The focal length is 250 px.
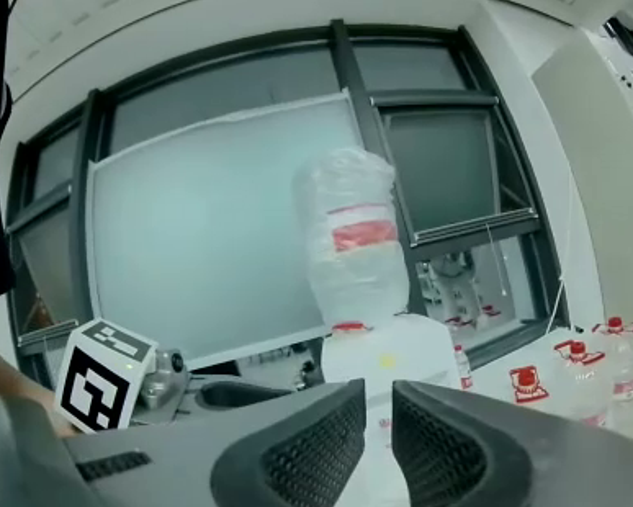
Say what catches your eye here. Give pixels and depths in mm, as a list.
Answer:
- dispenser (396, 347): 516 mm

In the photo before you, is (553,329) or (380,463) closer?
(380,463)

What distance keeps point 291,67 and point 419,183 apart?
1.198 metres

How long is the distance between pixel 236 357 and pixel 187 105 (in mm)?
1602

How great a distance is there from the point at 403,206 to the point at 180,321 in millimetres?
1305

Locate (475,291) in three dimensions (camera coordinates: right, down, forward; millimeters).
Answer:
(1134, 285, 1535)

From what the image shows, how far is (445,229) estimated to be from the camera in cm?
114.4

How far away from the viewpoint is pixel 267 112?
1.366 m

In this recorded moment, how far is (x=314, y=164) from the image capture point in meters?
0.621

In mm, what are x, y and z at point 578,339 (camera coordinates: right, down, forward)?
(1395, 488, 839)

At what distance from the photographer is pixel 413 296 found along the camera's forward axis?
1.099m

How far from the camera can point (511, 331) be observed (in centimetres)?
124.8

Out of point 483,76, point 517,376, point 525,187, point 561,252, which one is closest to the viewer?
point 517,376

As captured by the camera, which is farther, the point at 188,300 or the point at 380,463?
the point at 188,300

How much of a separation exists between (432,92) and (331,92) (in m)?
0.652

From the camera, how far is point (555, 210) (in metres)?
1.014

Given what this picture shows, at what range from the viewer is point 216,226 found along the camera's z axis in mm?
1315

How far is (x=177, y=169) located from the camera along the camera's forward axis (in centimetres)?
137.7
